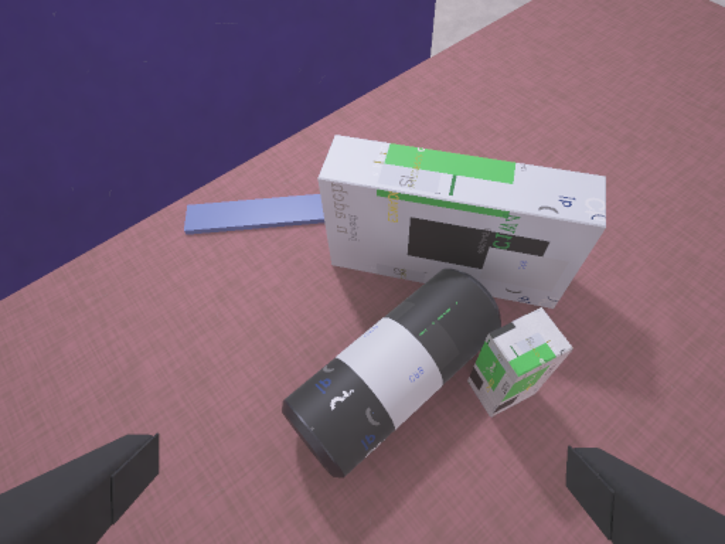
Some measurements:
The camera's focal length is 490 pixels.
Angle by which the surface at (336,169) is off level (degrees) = 0
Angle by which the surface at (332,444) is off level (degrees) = 33
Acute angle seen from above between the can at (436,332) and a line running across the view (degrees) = 41
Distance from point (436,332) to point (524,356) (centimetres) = 5.1
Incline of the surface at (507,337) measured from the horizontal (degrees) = 0
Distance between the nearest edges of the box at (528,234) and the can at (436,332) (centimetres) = 0.7
